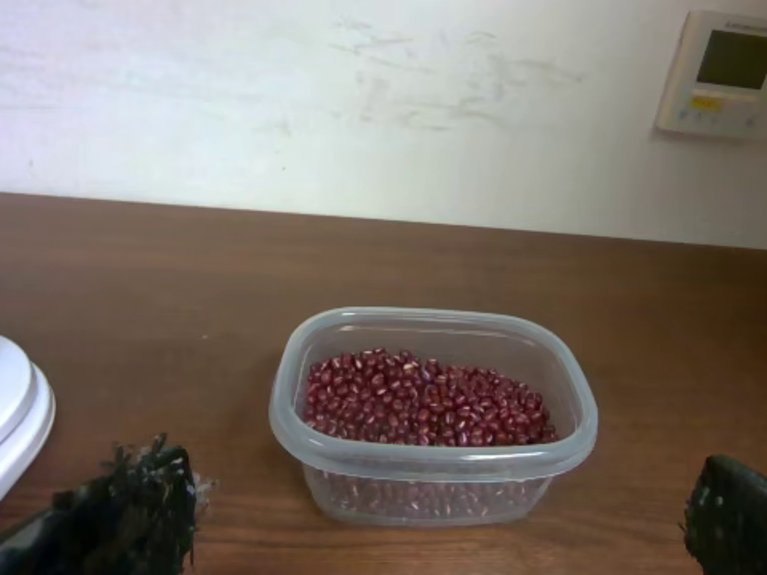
**Relative to my fingertips, how far to the side is the bowl seen at (381, 484) in cm? Reply in plain English.**
About 3.2 cm left, I think.

**How deep is the bowl seen at (381, 484) relative to the fingertips, in the gripper's pointing direction in cm? Reply in plain English.**
Close to 10.8 cm.

